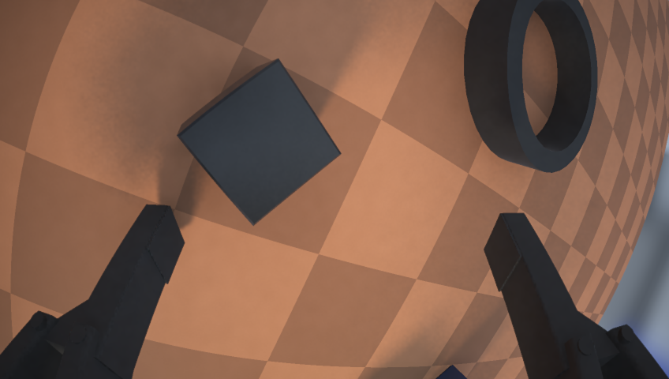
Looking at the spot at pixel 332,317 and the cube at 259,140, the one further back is the spot at pixel 332,317.
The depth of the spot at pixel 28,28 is 2.4 in.
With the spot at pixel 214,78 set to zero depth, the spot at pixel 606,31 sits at 3.5 in.
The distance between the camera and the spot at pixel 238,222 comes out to 4.3 in.
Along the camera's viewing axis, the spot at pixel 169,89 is 3.5 in out.
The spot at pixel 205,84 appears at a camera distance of 3.6 in.
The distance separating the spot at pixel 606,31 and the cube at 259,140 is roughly 11.2 in.
